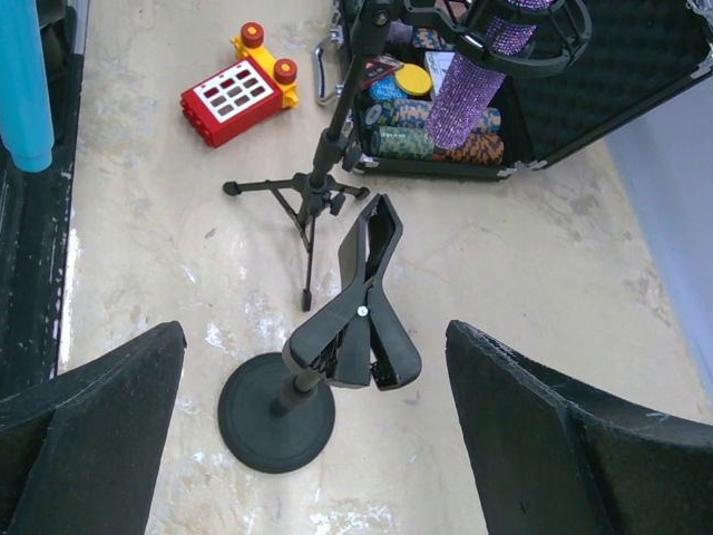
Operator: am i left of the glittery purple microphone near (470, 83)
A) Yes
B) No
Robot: A
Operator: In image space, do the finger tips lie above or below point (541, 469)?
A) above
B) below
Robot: A
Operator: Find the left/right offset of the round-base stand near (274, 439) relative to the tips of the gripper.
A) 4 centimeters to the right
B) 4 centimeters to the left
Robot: B
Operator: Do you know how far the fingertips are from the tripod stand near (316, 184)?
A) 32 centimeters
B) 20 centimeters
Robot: A
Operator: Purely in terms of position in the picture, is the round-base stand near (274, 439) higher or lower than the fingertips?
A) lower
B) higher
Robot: A
